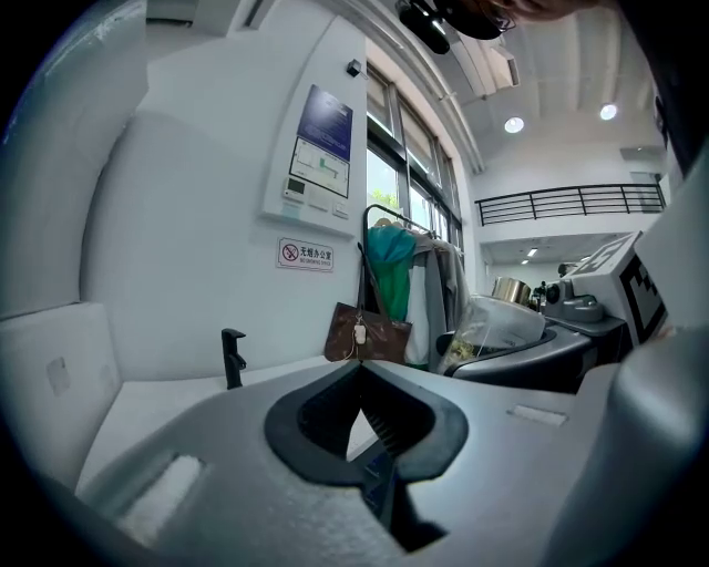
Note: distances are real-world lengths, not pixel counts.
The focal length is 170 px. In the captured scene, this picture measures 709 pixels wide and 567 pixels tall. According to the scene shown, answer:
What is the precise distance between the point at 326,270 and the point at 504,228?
5026mm

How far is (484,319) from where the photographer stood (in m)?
0.10

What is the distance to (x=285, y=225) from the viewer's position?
0.58m

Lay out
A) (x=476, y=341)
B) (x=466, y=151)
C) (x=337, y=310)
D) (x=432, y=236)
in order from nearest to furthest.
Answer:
(x=476, y=341) < (x=337, y=310) < (x=432, y=236) < (x=466, y=151)

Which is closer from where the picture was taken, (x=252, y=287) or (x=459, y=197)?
(x=252, y=287)

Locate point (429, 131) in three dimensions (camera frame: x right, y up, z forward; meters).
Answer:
(1.544, 3.211, 2.699)

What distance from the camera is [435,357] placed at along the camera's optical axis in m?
0.71

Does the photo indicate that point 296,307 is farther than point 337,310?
No

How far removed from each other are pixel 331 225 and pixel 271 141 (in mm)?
432

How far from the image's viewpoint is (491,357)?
0.08 m

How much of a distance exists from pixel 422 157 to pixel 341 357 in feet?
10.62

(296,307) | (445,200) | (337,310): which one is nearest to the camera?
(296,307)

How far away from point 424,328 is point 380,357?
0.26 meters

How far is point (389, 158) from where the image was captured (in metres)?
1.56

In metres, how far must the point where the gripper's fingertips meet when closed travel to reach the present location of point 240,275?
0.53

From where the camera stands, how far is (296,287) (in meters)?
0.61

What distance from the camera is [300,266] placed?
624 millimetres

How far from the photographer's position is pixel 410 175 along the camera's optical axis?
5.976 feet

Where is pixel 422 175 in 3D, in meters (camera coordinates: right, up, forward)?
(0.863, 1.391, 1.908)

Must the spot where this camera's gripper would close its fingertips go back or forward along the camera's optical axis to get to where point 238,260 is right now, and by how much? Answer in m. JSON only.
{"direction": "forward", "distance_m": 0.359}

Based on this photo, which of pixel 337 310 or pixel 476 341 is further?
pixel 337 310

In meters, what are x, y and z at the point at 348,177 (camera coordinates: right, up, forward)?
(-0.041, 0.501, 0.735)

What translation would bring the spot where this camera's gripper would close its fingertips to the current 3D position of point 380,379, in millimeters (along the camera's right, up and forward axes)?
(5, -1, -26)

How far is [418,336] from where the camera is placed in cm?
74.4

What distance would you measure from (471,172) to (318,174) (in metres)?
5.54

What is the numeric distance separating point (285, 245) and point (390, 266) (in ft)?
1.68

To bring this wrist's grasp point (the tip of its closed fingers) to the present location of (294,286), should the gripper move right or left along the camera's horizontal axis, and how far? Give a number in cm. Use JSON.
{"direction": "left", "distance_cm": 24.3}
